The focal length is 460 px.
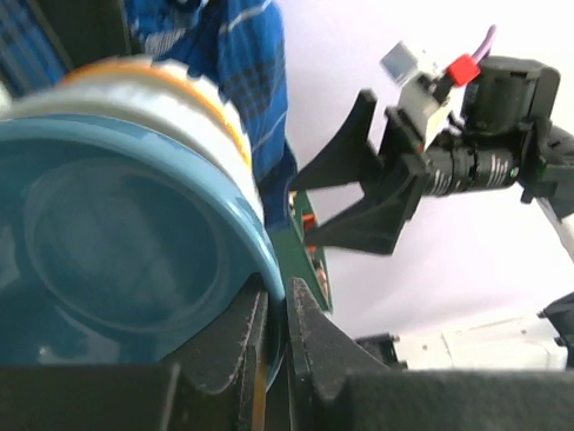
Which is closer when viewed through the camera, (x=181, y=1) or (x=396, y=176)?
(x=396, y=176)

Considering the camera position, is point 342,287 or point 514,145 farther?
point 342,287

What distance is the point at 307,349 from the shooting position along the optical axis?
3.37 inches

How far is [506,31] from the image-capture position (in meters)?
0.673

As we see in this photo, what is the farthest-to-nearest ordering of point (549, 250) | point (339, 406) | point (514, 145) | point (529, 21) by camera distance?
point (549, 250)
point (529, 21)
point (514, 145)
point (339, 406)

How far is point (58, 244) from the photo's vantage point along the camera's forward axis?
0.513ft

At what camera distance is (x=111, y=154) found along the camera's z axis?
142 millimetres

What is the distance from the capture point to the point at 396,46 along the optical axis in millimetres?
362

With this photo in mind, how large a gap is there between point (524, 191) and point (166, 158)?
0.406 meters

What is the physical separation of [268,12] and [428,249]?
62.4cm

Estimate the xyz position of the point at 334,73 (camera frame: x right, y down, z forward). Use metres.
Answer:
(0.071, -0.212, 0.699)

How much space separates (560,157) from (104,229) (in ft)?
1.312

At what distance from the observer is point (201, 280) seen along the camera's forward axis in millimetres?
162

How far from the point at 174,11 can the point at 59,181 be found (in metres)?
0.305

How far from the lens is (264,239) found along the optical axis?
0.120m

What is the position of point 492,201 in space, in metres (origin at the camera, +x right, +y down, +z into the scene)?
(0.356, -0.023, 0.803)

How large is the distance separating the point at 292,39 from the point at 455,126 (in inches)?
13.53

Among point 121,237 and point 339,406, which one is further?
point 121,237

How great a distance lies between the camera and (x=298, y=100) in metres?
0.717

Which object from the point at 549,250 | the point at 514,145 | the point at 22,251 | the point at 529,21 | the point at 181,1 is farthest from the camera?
the point at 549,250

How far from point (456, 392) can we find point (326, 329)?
0.213 ft

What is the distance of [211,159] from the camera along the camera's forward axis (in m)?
0.157

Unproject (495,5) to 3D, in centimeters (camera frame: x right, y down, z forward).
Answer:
(29.4, -29.6, 65.7)
